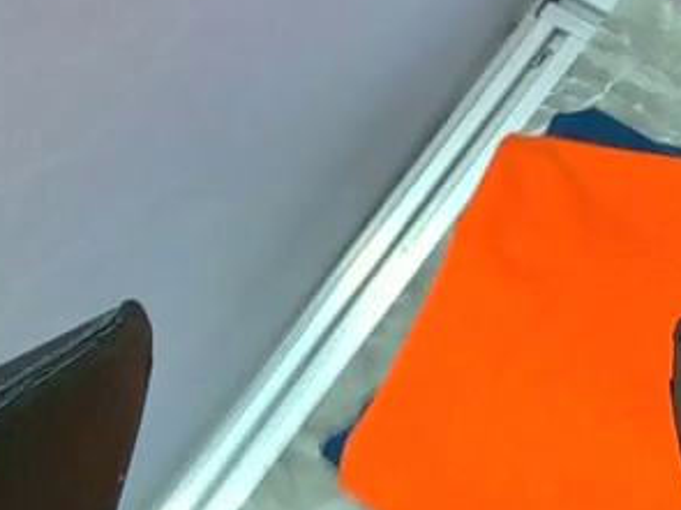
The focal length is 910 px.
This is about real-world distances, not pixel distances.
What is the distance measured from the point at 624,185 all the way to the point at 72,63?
202mm

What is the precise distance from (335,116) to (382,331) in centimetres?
10.1

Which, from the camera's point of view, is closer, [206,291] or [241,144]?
[241,144]

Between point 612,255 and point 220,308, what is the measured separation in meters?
0.177

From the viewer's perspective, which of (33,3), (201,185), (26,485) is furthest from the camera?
(201,185)

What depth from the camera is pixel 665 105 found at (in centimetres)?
39.4

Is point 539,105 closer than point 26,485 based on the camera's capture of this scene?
No

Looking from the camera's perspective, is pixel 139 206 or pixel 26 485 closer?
pixel 26 485

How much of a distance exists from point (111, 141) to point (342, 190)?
150mm

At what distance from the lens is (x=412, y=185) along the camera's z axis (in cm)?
44.7

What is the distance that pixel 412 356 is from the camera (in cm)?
35.3

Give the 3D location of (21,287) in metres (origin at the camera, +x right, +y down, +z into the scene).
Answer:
(-0.107, 0.011, 0.321)

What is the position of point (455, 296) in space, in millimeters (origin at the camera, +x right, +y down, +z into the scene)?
(46, 16, 353)

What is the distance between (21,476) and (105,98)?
8.14 inches

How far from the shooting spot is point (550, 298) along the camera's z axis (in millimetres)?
343

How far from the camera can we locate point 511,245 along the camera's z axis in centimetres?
35.0

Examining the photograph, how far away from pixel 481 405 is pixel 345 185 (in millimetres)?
143

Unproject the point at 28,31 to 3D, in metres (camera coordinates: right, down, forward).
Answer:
(-0.088, -0.064, 0.265)

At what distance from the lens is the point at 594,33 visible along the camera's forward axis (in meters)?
0.423

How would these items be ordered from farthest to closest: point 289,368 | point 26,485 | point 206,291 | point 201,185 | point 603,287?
1. point 289,368
2. point 206,291
3. point 201,185
4. point 603,287
5. point 26,485

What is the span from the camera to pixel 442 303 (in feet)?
1.159

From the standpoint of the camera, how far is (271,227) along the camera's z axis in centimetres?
41.2

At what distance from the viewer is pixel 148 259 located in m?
0.362
